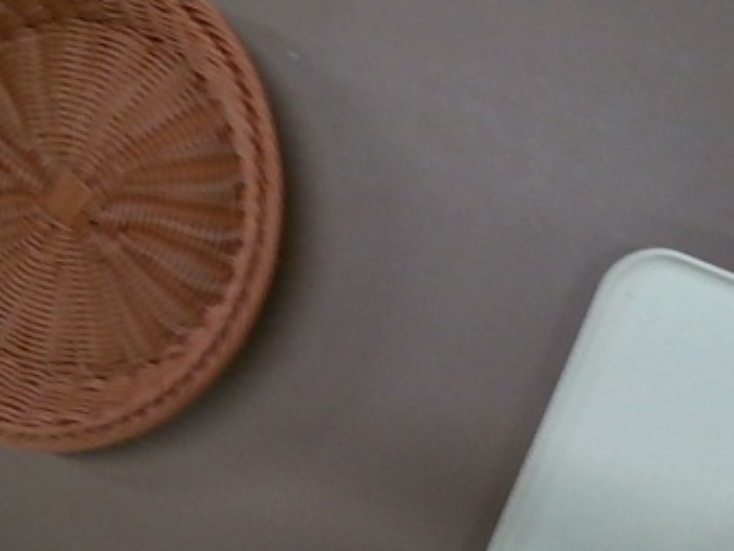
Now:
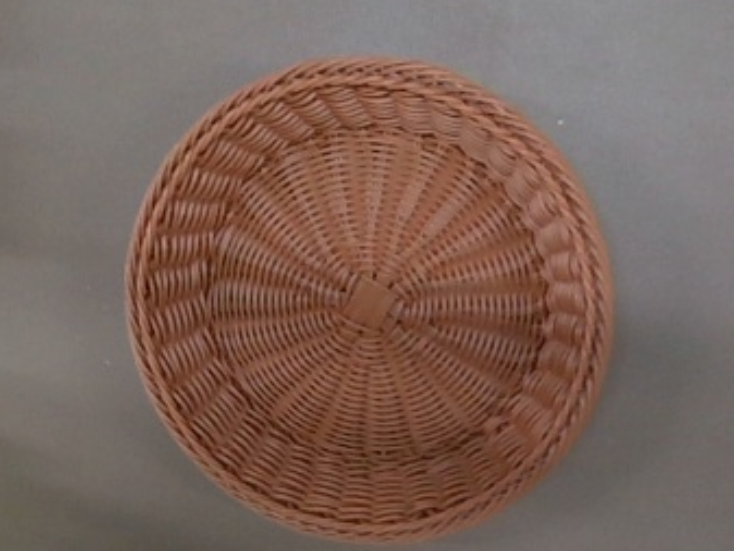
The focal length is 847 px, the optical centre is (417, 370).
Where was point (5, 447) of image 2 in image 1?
out of view
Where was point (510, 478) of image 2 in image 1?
[150, 399]
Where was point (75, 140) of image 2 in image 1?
out of view
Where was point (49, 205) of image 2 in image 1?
out of view
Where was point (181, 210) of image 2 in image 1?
out of view
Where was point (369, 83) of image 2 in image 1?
out of view
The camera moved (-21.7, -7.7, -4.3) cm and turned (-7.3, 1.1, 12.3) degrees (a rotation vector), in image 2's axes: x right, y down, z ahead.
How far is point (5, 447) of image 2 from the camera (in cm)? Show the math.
Match in image 1: out of view, so can't triangulate
Depth by eye ≈ 61.4 cm
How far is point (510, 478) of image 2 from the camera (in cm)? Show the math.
Match in image 1: (150, 399)
Lens distortion: small
With the camera's turn undone = (150, 399) rotated by (7.3, -1.1, -12.3) degrees = (133, 350)
Disparity in x = 133 - 510 = -377 px
Pixels from centre = 133 - 417 = -284 px
Depth = (focal length × move right - pixels from centre × move ahead) / disparity = (847 × (-21.7) - (-284) × (-4.3)) / (-377) = (-18379.9 - 1221.2) / (-377) = -19601.1 / (-377) = 52.0 cm
